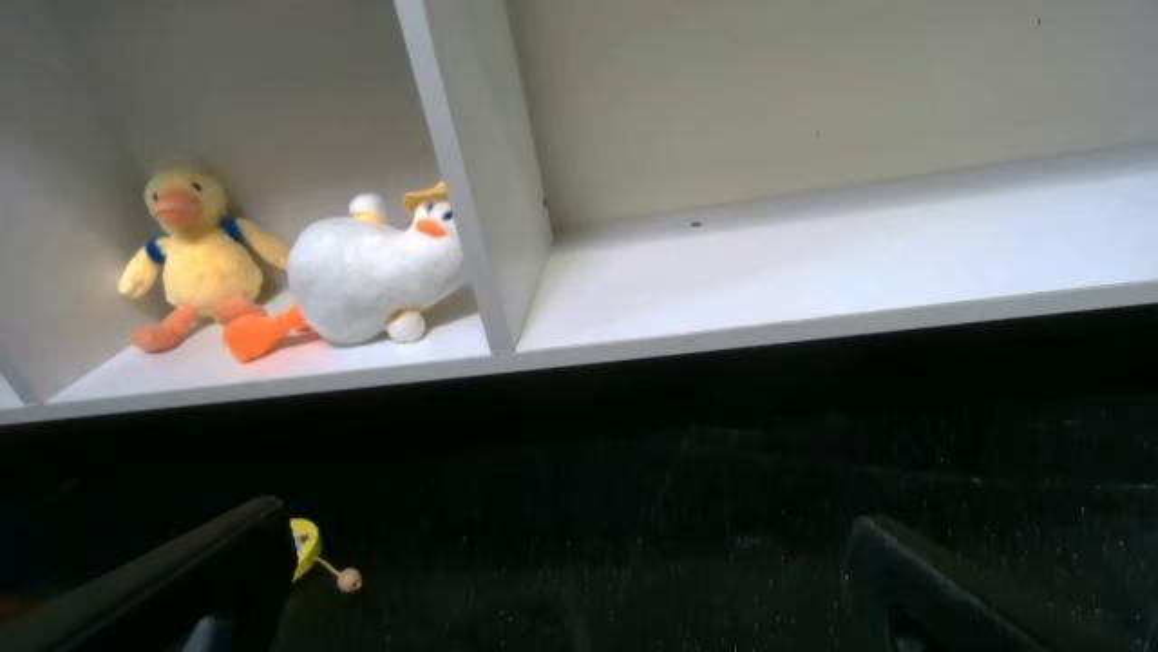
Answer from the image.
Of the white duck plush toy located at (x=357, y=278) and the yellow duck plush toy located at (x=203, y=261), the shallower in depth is the white duck plush toy.
